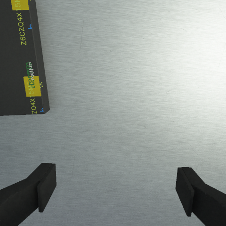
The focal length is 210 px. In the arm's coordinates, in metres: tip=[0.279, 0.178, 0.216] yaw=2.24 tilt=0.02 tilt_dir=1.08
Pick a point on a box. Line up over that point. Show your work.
Box: at (2, 56)
Spot straight below the gripper: (117, 111)
Error right in the picture ≈ -0.134 m
Error up in the picture ≈ 0.068 m
Picture right, in the arm's axes = (cos(yaw), sin(yaw)) = (cos(2.24), sin(2.24)) = (-0.620, 0.784)
Picture up, in the arm's axes = (-sin(yaw), cos(yaw)) = (-0.784, -0.620)
Move = error right * picture right + error up * picture up = -0.134 * (-0.620, 0.784) + 0.068 * (-0.784, -0.620) = (0.030, -0.147) m
Goal = tip + move = (0.279, 0.178) + (0.030, -0.147) = (0.309, 0.031) m
Length of the move = sqrt(0.030^2 + (-0.147)^2) = 0.150 m
Lined up before moving (within 0.02 m)? 0.150 >= 0.02, so no
